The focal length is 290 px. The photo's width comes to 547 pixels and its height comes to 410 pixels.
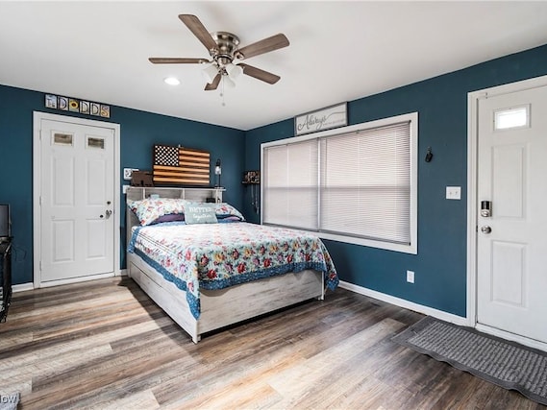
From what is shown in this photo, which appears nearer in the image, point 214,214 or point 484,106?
point 484,106

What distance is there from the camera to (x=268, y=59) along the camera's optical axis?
2572 mm

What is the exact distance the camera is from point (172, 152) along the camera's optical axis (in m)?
4.43

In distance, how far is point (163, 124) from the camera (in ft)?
14.5

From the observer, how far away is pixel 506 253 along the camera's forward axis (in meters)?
2.51

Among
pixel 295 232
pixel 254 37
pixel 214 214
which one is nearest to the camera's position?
pixel 254 37

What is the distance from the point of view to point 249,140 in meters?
5.37

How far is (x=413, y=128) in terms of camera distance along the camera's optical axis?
10.0 feet

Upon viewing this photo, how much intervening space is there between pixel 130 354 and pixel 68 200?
2495mm

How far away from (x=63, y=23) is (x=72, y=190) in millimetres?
2295

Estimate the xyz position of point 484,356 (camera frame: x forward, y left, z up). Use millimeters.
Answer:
(2201, -1594, -1144)

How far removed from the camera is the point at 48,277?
357 centimetres

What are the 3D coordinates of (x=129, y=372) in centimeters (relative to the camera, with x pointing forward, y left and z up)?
(195, 98, -113)

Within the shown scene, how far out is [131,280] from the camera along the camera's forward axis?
12.7ft

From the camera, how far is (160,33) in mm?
2158

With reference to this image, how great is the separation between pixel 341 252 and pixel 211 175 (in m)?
2.55

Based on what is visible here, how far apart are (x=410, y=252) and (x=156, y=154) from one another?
12.0 feet

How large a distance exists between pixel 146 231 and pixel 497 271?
354 centimetres

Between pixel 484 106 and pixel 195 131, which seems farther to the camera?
pixel 195 131

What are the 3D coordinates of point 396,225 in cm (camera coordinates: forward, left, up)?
(326, -138, -23)

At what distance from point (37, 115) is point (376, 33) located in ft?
12.6

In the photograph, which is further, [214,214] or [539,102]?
[214,214]

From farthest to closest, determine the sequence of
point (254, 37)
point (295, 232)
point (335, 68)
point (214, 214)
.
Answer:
point (214, 214) > point (295, 232) > point (335, 68) > point (254, 37)
